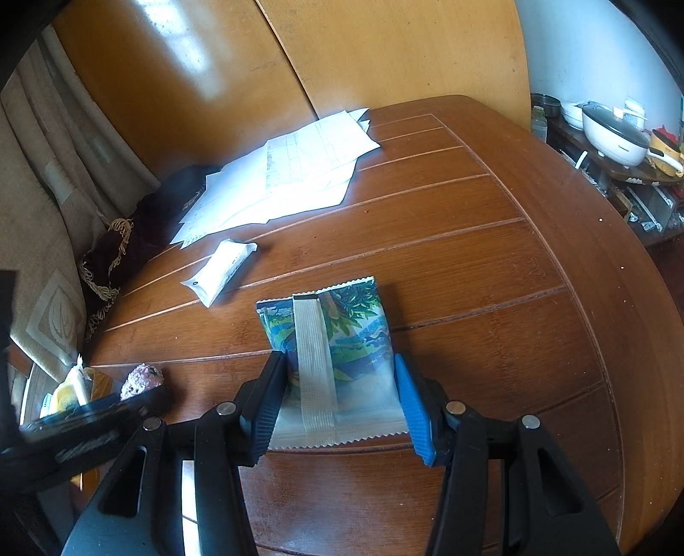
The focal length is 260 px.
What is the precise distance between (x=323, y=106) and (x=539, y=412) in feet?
1.656

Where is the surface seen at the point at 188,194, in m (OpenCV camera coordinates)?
(-0.300, -0.183, 0.431)

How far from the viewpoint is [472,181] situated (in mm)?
197

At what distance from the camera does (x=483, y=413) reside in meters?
0.102

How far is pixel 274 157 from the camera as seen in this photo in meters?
0.358

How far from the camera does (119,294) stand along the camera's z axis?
1.109ft

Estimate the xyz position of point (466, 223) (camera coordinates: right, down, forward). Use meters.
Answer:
(0.091, -0.047, 0.172)

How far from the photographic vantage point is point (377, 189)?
0.231 m

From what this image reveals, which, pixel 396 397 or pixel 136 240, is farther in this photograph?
pixel 136 240

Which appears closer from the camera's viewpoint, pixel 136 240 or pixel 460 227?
pixel 460 227

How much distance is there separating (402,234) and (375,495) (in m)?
0.168

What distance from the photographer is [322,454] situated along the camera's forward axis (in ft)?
0.381

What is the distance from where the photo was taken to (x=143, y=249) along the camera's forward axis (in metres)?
0.349

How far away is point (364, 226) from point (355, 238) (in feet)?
0.044

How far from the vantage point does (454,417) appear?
2.74 inches

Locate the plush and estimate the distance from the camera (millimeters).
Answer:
(143, 378), 160 millimeters

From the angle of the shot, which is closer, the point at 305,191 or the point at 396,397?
the point at 396,397

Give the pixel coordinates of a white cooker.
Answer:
[611, 132]

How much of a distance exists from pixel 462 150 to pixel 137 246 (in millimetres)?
499
